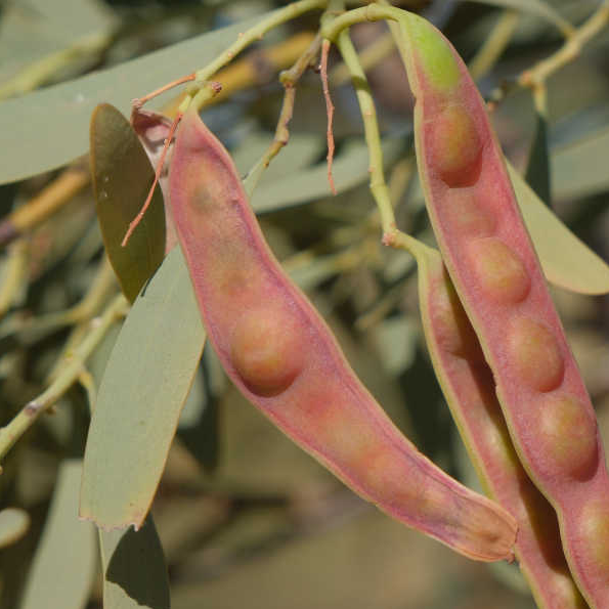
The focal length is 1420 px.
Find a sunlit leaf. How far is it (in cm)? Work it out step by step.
Pixel: (142, 398)
Edges: (105, 527), (179, 249)
Size in pixels = √((179 - 105)² + (527 - 249)²) = 288 px
Real size ≈ 3.4 cm
Distance = focal length × real size / size in pixels = 1420 × 3.4 / 288 = 16.8 cm
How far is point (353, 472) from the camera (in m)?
0.16
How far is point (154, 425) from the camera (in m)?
0.17
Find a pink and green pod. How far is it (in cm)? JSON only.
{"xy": [531, 354], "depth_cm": 16.4}
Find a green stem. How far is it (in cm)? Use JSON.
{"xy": [30, 414], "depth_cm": 18.2}
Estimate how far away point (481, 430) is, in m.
0.17
